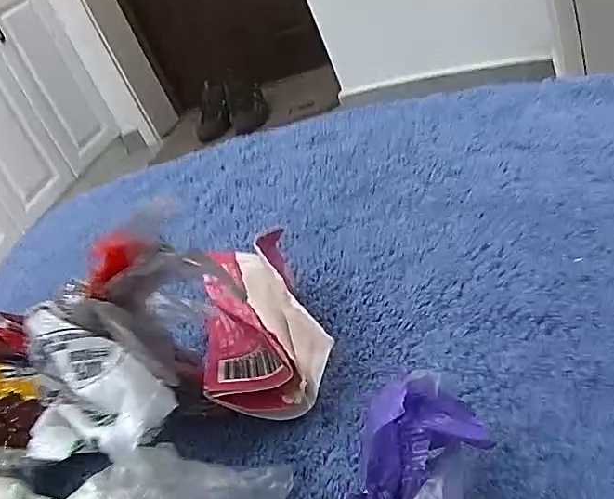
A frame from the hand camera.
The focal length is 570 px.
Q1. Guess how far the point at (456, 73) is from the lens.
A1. Looking through the camera, the point at (456, 73) is about 148.4 centimetres away.

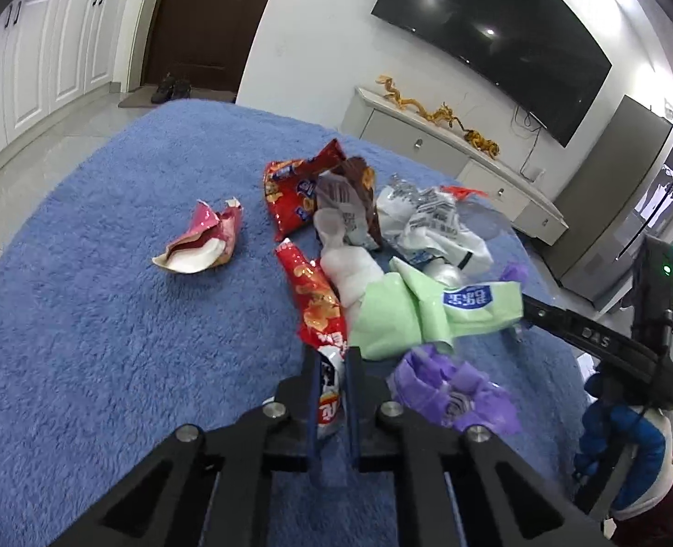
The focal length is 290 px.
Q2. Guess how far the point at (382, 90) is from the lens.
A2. Looking through the camera, the point at (382, 90) is about 129.3 centimetres away.

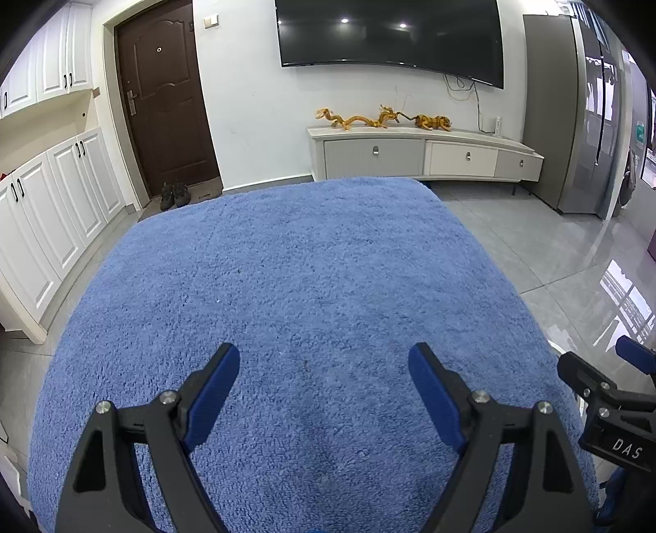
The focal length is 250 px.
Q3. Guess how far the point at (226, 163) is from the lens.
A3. Looking through the camera, the point at (226, 163) is about 142.3 centimetres away.

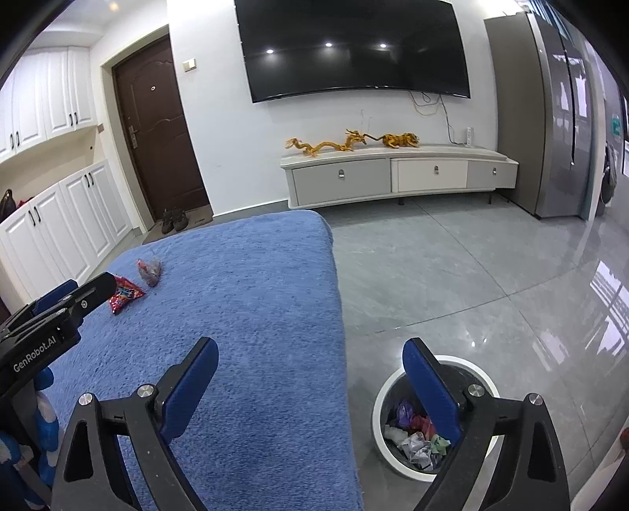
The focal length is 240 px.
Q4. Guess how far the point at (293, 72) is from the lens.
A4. Looking through the camera, the point at (293, 72) is about 108.2 centimetres away.

